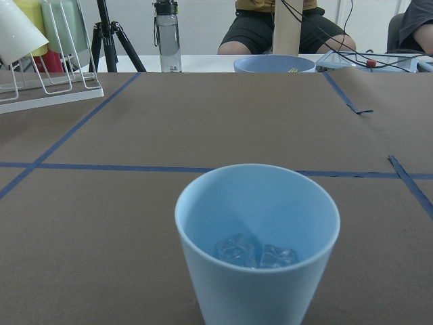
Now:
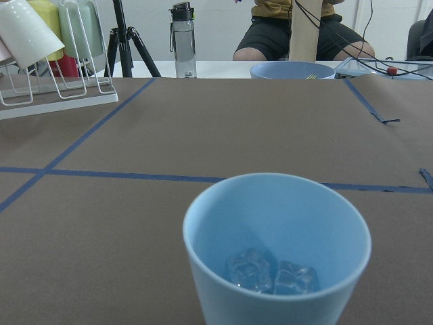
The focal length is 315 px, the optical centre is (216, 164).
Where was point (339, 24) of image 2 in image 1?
[321, 18]
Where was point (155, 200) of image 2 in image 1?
[143, 189]
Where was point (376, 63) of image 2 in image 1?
[356, 56]
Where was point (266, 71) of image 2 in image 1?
[249, 65]
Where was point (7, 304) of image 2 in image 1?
[7, 287]
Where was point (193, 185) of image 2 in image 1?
[181, 176]
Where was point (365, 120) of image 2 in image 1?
[341, 112]
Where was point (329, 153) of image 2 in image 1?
[307, 143]
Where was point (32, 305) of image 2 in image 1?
[30, 287]
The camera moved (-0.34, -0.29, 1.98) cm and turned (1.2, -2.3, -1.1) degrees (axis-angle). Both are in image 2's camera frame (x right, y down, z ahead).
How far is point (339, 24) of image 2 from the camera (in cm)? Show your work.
Same point in image 1: (321, 18)
Lens distortion: small
Corrected for the turn = (321, 18) rotated by (-1.2, 2.3, 1.1) degrees = (337, 26)
Shift in x = 337 − 339 = -2 px, too small to triangulate
Depth by eye ≈ 142.9 cm
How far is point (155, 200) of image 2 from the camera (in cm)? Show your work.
Same point in image 1: (143, 189)
Lens distortion: small
Corrected for the turn = (143, 189) rotated by (-1.2, 2.3, 1.1) degrees = (156, 194)
Shift in y = 194 − 200 = -6 px, too small to triangulate
Depth by eye ≈ 29.6 cm
